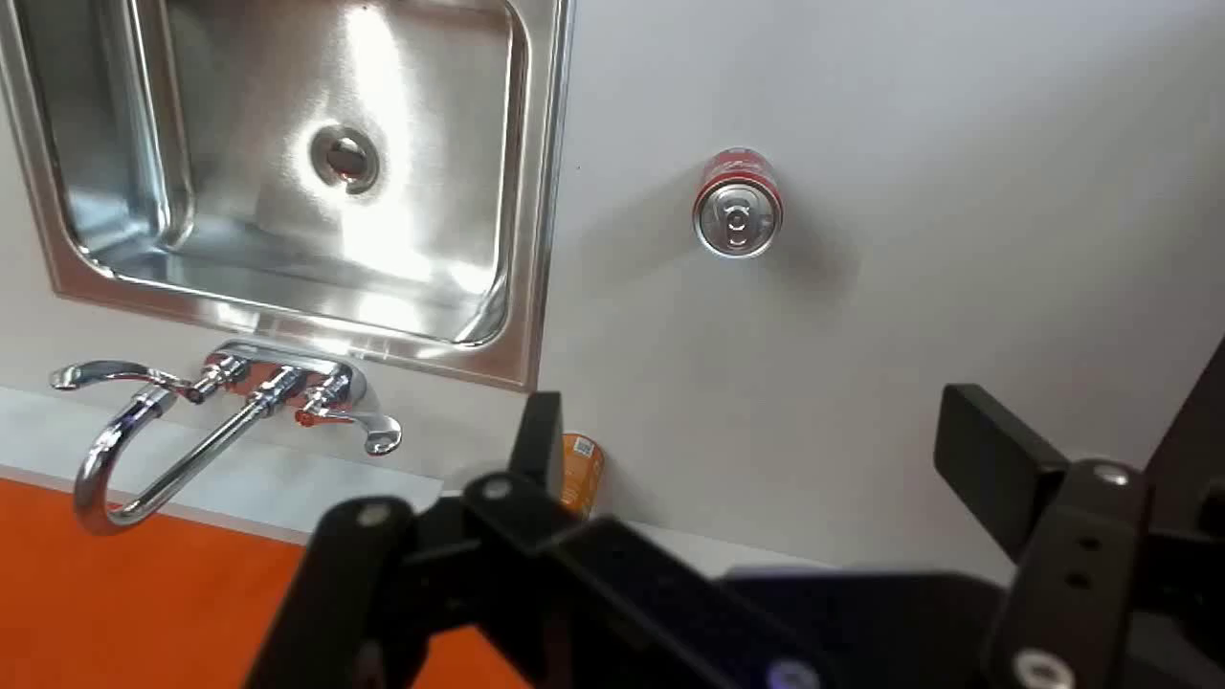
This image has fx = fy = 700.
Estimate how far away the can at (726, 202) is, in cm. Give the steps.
Physical span ≈ 5.4 cm
Edges: (695, 202), (781, 202)
Apparent span = 781 - 695 = 86 px
Distance = focal length * physical span / apparent span = 700 * 5.4 / 86 = 44.0 cm
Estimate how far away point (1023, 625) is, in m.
0.075
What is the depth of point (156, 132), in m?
0.679
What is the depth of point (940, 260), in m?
0.537
